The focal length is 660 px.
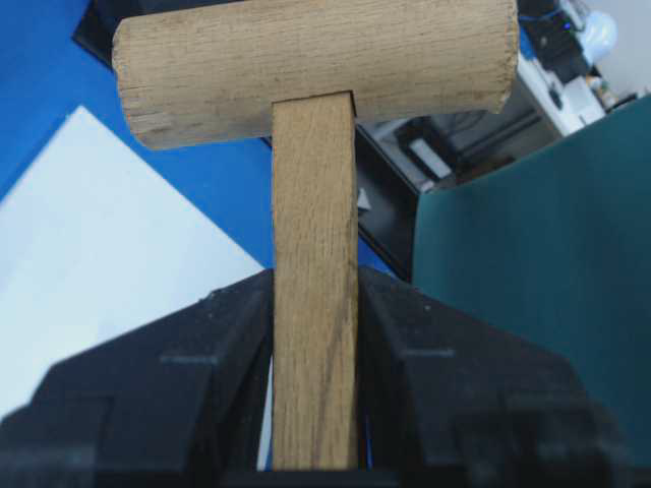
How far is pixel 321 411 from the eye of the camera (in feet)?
0.425

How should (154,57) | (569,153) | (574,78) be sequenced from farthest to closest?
(574,78), (569,153), (154,57)

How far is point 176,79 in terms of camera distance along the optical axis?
0.153 m

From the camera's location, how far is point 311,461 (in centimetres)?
12.7

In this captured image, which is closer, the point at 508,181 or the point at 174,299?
the point at 174,299

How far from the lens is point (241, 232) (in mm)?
536

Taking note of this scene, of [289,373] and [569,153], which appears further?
[569,153]

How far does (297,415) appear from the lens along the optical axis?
13.0 cm

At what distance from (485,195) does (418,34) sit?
59.1cm

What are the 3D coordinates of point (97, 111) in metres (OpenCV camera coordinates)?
(-0.159, -0.101, 0.468)

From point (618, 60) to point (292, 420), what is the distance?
2.152 meters

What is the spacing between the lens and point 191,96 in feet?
0.505

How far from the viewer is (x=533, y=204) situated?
0.640 meters

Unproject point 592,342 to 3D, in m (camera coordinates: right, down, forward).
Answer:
(0.199, 0.065, 0.484)

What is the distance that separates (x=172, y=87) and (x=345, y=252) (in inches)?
2.25

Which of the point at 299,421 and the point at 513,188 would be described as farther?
the point at 513,188

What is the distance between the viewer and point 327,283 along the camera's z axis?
5.40 inches

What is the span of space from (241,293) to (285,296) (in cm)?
1.6

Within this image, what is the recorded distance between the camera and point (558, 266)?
1.835 feet

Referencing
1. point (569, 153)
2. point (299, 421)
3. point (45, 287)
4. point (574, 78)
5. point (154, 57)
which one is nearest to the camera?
point (299, 421)

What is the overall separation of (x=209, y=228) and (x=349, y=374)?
0.386 metres

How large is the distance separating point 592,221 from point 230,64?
1.569 feet

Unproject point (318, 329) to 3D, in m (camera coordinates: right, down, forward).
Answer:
(0.000, 0.016, 0.134)
